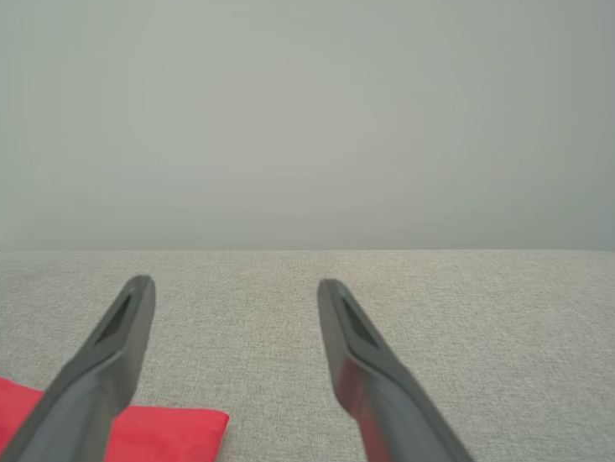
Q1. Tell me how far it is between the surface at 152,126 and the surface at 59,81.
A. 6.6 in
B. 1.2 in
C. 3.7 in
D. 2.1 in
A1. A. 6.6 in

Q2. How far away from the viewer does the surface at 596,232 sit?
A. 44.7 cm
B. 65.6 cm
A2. B. 65.6 cm

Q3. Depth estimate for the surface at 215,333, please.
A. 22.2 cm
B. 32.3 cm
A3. B. 32.3 cm

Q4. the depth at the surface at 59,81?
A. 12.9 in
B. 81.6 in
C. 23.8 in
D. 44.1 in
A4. C. 23.8 in

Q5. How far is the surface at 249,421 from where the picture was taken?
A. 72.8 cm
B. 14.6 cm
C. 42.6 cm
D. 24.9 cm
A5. D. 24.9 cm

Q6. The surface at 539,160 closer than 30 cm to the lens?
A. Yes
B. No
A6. B. No

